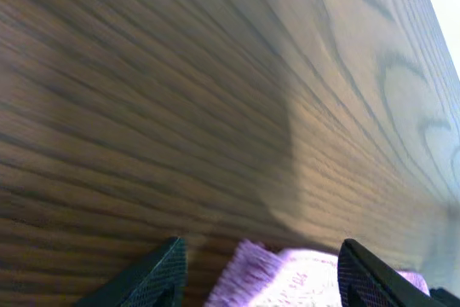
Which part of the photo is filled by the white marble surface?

The surface filling most of the photo is not white marble but brown with a wood grain.

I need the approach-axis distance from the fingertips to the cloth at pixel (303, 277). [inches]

1.3 inches forward.

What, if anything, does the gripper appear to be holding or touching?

The gripper appears to be holding a soft, pink, cloth-like item.

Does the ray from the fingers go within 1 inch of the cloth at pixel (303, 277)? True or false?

False.

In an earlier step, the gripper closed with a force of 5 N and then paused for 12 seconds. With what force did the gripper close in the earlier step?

5 N

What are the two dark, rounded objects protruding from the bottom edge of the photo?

The gripper's fingers

